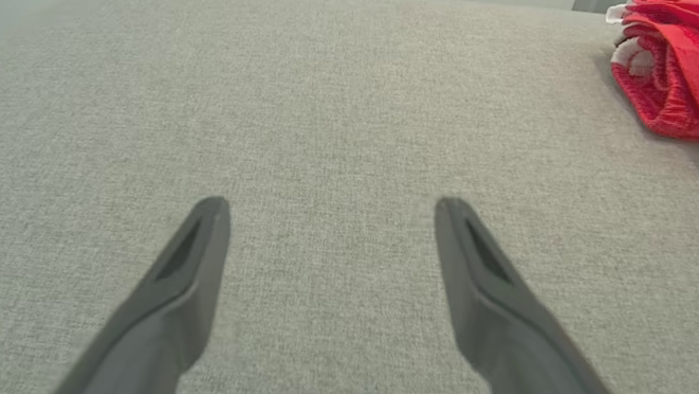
### Out of the spot at pixel (458, 19) and the spot at pixel (269, 336), which is closer in?
the spot at pixel (269, 336)

### What's the camera depth reading for the spot at pixel (237, 373) (inches)?
~7.3 inches

### Would the spot at pixel (373, 103) be farther from the viewpoint than the spot at pixel (309, 324)? (Y/N)
Y

### Tell me how far into the scene the spot at pixel (528, 179) sits, measured from the camera. Report lengths in inches.
~10.5 inches

### How far does the spot at pixel (389, 213) lie from the point of view of this shot (inches)?
~9.5 inches

### What is the distance between the spot at pixel (528, 179) and the spot at pixel (389, 213), measured point to point (inches)?
~3.0 inches

